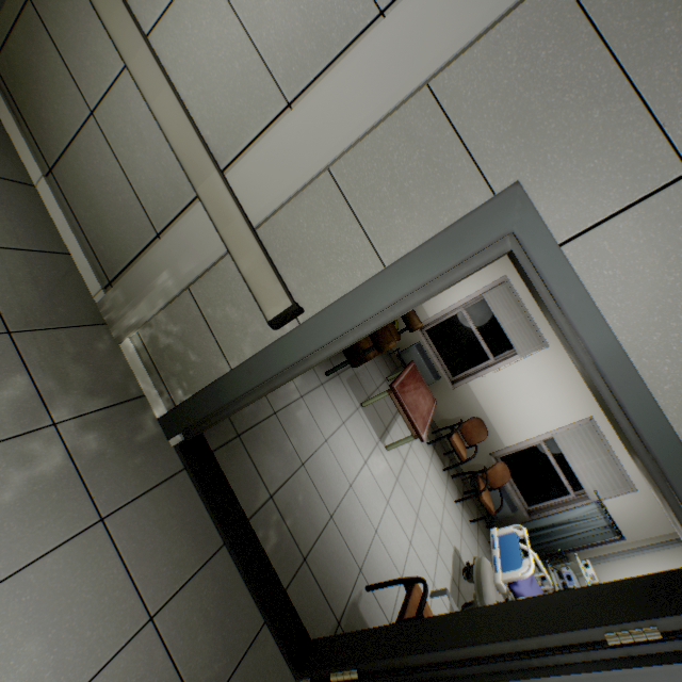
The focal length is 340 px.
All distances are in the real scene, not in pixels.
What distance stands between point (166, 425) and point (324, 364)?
231 cm

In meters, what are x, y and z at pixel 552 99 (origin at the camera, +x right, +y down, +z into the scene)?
(0.73, -0.83, 1.18)

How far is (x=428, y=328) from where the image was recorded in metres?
6.43

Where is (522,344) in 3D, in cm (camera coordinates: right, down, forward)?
(307, 6, 577)

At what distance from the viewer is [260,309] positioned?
1.65m

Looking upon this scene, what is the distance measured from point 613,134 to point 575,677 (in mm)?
1980

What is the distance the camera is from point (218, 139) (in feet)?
5.44

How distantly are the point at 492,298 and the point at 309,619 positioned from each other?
5227 millimetres

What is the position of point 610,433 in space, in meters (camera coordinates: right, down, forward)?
(4.36, 1.49, 5.53)

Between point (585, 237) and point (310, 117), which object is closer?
point (585, 237)

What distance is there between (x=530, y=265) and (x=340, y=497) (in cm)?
264

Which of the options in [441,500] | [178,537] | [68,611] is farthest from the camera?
[441,500]

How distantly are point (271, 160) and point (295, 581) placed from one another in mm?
2546

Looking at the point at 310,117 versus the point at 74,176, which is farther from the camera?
the point at 74,176

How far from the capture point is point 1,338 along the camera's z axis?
1610mm

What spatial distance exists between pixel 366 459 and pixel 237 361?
254cm

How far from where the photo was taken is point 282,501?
2.54 meters

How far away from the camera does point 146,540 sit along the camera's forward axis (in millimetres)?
1689

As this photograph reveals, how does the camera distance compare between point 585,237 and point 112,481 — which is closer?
point 585,237

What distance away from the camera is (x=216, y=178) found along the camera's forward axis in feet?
5.38

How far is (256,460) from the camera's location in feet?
8.29

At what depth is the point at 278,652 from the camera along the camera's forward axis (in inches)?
77.0

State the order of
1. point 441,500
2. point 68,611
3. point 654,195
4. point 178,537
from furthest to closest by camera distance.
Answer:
point 441,500 > point 178,537 > point 68,611 > point 654,195
